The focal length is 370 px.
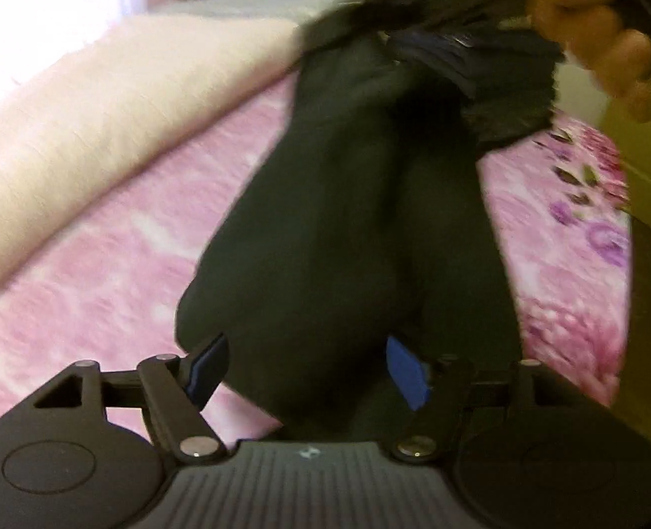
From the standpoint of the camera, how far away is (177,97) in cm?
55.9

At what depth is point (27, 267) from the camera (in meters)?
0.413

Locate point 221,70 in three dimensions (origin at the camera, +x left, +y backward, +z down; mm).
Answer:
(190, -610, -360)

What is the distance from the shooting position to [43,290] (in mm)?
391

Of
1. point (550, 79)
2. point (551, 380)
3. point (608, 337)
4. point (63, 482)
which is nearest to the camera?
point (63, 482)

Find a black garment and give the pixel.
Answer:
(366,210)

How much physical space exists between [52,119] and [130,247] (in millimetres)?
318

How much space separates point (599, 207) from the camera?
51.1cm

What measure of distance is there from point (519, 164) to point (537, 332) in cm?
33.0

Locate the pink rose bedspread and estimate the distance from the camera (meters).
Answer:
(82, 280), 0.405 meters

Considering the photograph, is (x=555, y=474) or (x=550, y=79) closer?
(x=555, y=474)

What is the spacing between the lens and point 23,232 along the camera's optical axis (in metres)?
0.401

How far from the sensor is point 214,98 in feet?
2.004

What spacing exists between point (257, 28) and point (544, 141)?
2.073ft

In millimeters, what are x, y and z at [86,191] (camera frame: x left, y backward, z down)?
(350, -464, -106)

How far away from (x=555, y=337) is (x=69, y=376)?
1.409 ft

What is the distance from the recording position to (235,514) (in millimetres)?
46

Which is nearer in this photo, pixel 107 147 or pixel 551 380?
pixel 551 380

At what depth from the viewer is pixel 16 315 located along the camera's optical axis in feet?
1.192
